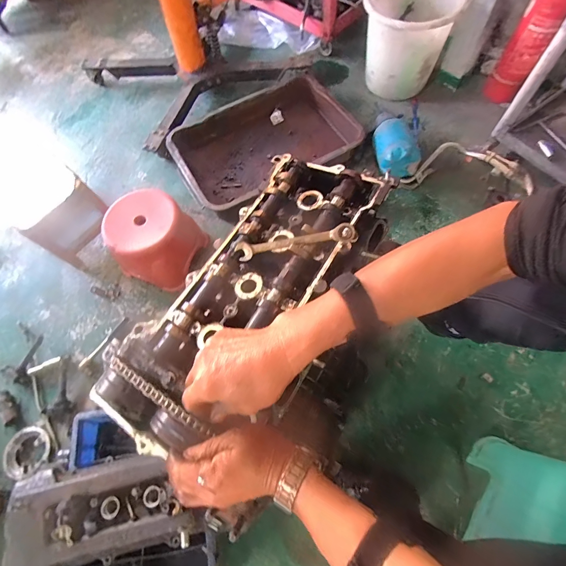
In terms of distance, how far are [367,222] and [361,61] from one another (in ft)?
3.878

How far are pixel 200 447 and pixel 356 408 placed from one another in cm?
63.5

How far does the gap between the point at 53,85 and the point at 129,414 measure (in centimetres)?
176.9

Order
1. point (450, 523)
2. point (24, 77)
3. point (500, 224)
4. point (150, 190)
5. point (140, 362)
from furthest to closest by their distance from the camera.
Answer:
point (24, 77) > point (150, 190) > point (450, 523) > point (140, 362) > point (500, 224)

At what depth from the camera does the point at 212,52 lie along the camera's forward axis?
1.253 metres

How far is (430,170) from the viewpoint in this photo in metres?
1.108

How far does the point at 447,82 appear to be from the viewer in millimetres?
1258

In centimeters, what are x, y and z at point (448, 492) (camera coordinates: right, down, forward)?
(40.4, 51.0, 77.7)

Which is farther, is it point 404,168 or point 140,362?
point 404,168

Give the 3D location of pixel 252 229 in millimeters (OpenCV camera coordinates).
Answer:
(-46, -80, 479)

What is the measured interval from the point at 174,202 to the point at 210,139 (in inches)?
17.80

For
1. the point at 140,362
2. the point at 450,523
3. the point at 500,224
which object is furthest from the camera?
the point at 450,523

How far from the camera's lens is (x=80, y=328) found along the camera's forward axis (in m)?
0.987

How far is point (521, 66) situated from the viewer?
1162 mm

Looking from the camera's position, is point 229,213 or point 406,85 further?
point 406,85

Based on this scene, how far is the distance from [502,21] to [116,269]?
5.579 feet

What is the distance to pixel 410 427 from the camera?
85.4 centimetres

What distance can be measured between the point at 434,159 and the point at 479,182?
0.178m

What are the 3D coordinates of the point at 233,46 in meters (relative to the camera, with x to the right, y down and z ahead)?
(-0.219, -1.056, 1.429)

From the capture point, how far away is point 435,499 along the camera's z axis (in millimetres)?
768

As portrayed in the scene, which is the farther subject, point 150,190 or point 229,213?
point 229,213

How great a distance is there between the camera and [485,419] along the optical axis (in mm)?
850

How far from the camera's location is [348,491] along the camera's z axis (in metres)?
0.738
